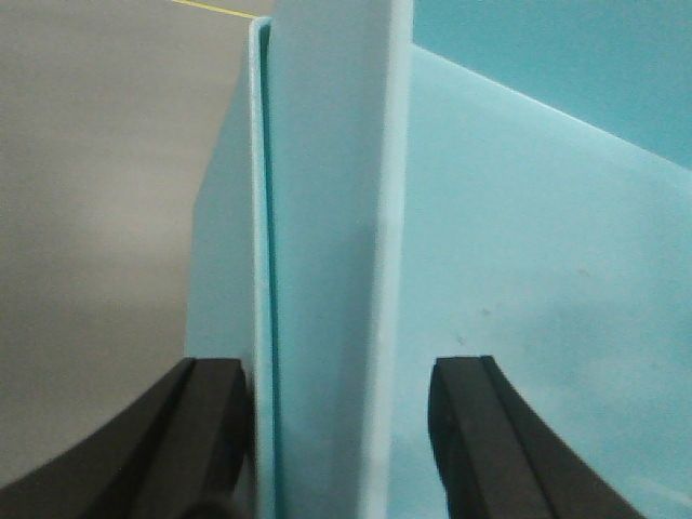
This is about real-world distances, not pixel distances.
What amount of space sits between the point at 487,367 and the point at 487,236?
12.3 centimetres

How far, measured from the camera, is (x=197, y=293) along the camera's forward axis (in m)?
0.260

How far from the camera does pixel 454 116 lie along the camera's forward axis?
21.8 centimetres

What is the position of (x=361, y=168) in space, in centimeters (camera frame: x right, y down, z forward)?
(0.5, -1.2, 9.2)

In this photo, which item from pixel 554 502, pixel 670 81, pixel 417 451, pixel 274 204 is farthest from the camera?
pixel 670 81

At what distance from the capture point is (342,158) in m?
0.100

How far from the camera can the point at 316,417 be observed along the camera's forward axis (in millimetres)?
98

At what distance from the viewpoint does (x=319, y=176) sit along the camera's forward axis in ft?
0.358

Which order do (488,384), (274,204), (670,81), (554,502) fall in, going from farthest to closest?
(670,81) → (274,204) → (488,384) → (554,502)

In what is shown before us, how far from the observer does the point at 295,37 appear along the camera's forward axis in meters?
0.128

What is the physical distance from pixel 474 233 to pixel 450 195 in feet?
0.058

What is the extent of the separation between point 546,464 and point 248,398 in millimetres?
57

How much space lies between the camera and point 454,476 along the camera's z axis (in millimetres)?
85

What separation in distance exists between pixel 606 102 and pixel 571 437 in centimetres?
14.6

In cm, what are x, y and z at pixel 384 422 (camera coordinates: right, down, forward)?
(0.8, 2.8, 8.1)

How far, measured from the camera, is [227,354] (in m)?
0.134

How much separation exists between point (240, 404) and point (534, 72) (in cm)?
19.0

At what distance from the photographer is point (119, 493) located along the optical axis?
0.225ft

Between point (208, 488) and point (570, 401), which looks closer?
point (208, 488)

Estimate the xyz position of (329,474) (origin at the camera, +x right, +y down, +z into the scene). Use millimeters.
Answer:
(0, 41, 92)

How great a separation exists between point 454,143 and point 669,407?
0.162 meters

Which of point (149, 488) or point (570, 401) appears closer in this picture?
point (149, 488)

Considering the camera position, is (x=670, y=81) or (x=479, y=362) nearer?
(x=479, y=362)
